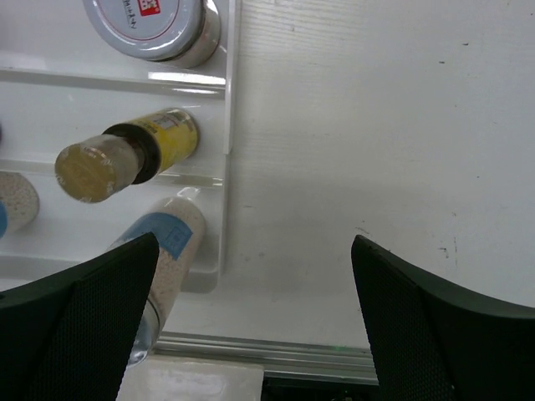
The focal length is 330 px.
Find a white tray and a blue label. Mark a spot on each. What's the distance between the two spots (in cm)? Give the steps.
White tray: at (68, 85), depth ≈ 27.8 cm
Blue label: at (171, 231), depth ≈ 24.8 cm
Difference across the image ≈ 15.7 cm
Depth difference = 27.8 − 24.8 = 3.0 cm
Distance = √(difference across the image² + depth difference²) = √(15.7² + 3.0²) = 16.0 cm
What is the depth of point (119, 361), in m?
0.11
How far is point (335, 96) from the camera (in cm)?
28.2
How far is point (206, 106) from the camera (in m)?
0.28
